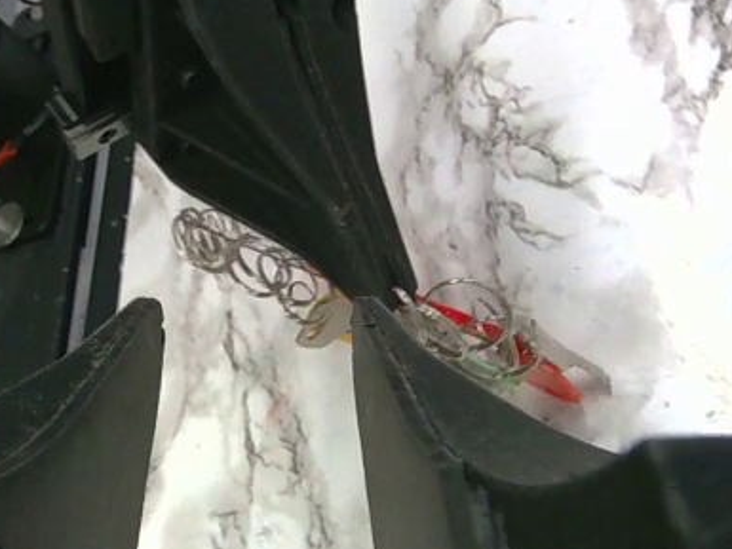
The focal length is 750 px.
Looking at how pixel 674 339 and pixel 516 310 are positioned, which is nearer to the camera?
pixel 674 339

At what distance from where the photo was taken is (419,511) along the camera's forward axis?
0.218ft

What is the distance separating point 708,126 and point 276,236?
19.1 centimetres

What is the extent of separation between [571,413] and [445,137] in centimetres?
13.4

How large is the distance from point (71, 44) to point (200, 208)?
8.30 inches

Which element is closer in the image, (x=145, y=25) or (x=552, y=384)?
(x=145, y=25)

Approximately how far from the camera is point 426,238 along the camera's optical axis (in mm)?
326

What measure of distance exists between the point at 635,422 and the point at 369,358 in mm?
189

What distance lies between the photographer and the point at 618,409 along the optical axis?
273 mm

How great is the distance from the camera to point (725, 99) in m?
0.30

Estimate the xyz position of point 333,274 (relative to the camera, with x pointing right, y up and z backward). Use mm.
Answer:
(-9, 0, -199)

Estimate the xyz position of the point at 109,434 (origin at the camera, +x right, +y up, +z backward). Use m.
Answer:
(-0.033, -0.020, -0.094)

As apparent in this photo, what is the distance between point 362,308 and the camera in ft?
0.44

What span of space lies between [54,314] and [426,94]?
0.23 metres

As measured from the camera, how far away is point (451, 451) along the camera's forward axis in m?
0.08

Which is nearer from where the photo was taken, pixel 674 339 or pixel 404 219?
pixel 674 339

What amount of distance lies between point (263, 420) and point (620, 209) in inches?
6.63

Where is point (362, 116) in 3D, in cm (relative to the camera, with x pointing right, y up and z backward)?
(-0.1, 3.8, -18.1)

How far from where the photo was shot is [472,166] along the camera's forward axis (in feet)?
1.09

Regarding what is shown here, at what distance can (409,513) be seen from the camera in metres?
0.07

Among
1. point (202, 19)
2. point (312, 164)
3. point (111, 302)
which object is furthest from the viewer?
point (111, 302)

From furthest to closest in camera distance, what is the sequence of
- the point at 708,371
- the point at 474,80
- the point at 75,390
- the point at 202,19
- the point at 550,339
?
the point at 474,80 > the point at 550,339 > the point at 708,371 > the point at 202,19 > the point at 75,390

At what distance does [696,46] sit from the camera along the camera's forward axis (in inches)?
12.39
